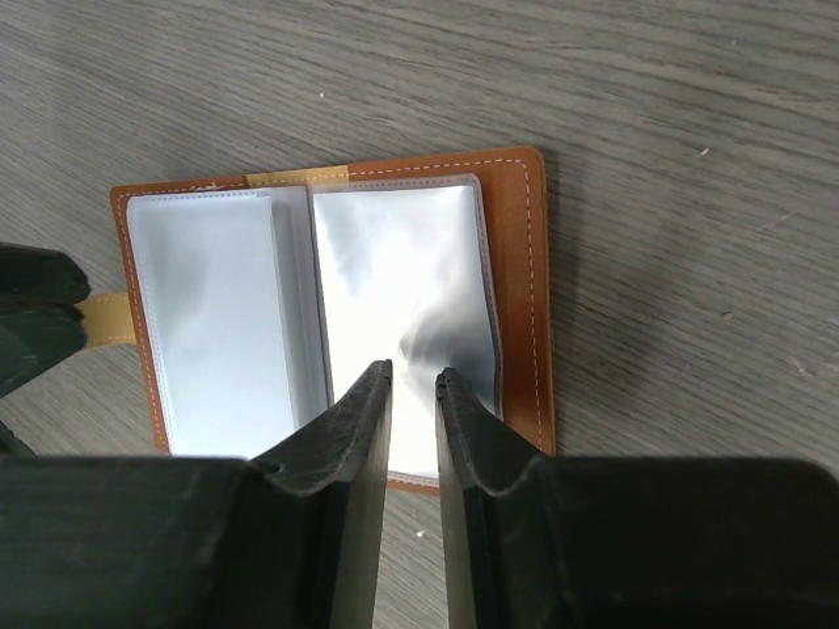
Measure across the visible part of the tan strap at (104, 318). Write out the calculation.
Real size ≈ 1.9 cm
Edges: (101, 295), (109, 343)
Size in the image = √((109 − 101)² + (343 − 295)²) = 49 px
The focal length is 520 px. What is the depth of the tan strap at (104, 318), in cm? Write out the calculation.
Depth = focal length × real size / size in the image = 520 × 1.9 / 49 = 20.2 cm
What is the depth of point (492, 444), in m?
0.087
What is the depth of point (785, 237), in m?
0.107
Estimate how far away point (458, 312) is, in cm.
14.1
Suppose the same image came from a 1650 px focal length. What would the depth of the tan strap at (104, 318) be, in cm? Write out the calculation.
Depth = focal length × real size / size in the image = 1650 × 1.9 / 49 = 64.0 cm
